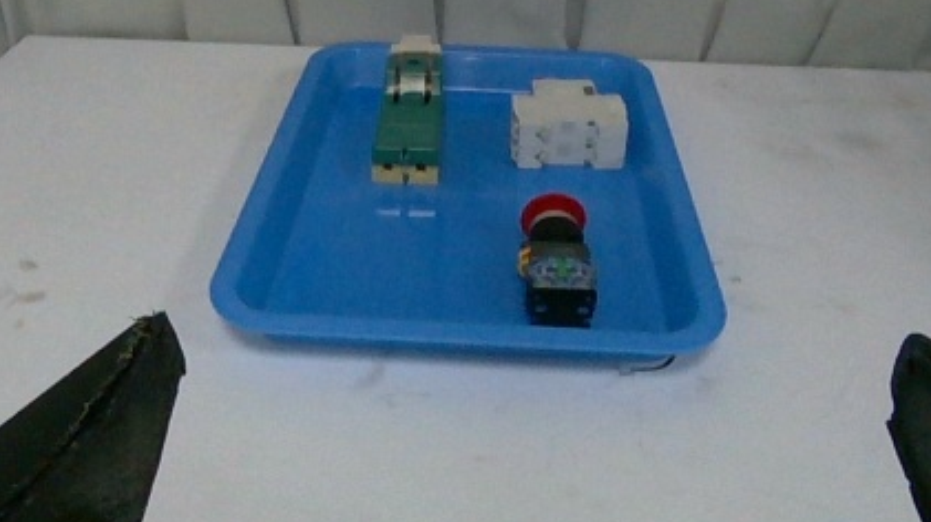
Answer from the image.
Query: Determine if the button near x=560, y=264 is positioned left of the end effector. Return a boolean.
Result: False
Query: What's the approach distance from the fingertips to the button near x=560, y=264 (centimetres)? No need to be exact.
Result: 29 cm.
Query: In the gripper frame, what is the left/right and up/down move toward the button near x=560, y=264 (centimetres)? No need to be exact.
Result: Right by 5 cm, down by 22 cm.
